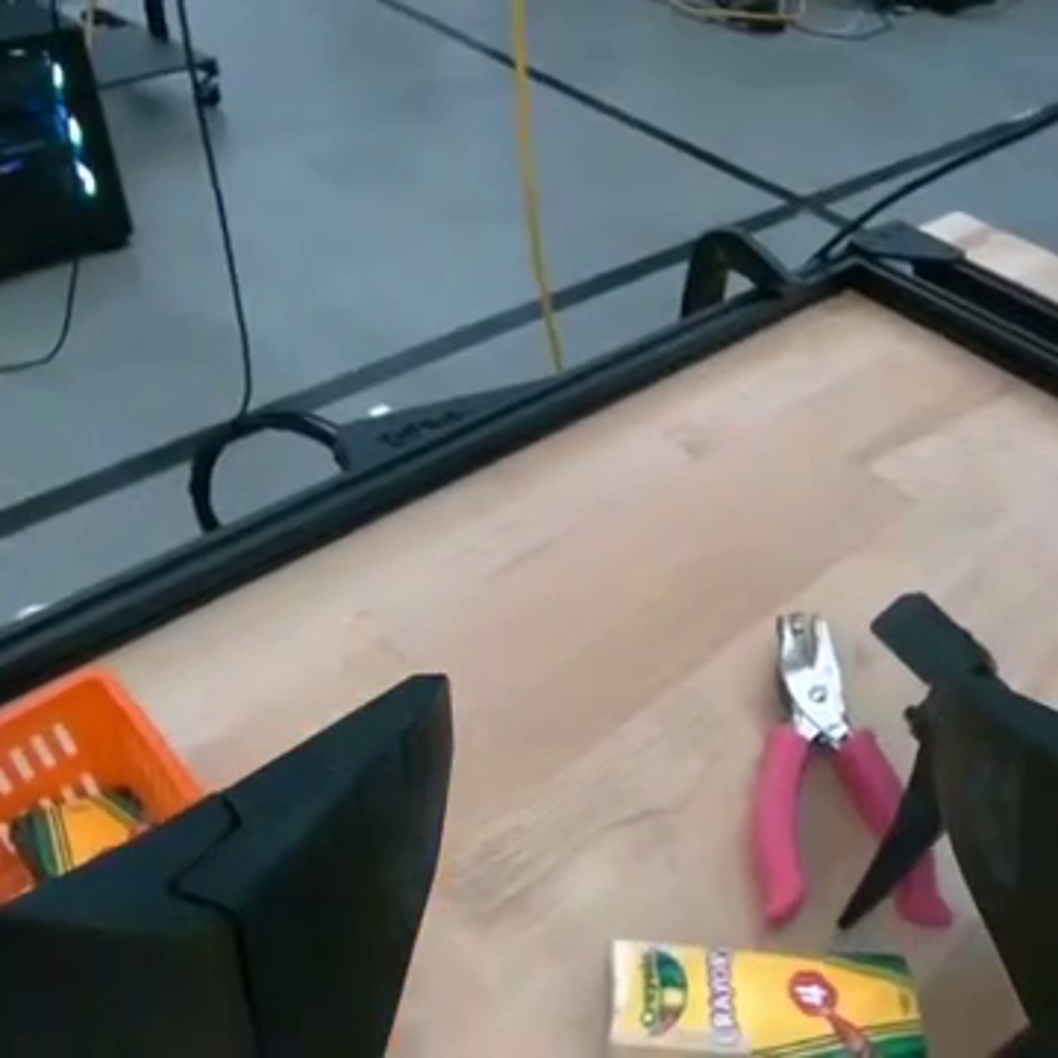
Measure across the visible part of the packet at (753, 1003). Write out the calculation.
Real size ≈ 9.4 cm
Edges: (613, 997), (918, 1011)
Size in pixels = √((918 - 613)² + (1011 - 997)²) = 305 px
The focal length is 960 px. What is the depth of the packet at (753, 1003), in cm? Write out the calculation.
Distance from the camera = focal length × real size / size in pixels = 960 × 9.4 / 305 = 29.6 cm
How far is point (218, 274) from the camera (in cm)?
223.4
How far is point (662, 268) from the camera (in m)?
2.438
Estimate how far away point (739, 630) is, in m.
0.422
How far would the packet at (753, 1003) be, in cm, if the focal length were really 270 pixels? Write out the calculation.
Distance from the camera = focal length × real size / size in pixels = 270 × 9.4 / 305 = 8.3 cm
